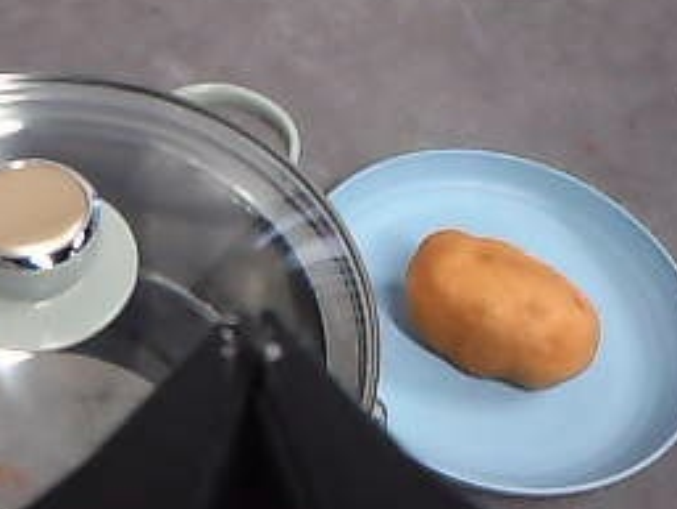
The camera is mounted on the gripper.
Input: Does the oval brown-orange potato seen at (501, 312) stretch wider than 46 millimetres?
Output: yes
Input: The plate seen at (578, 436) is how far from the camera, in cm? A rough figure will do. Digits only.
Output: 56
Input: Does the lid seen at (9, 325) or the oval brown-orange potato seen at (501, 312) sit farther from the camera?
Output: oval brown-orange potato
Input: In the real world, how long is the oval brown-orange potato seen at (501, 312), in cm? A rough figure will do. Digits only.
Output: 9
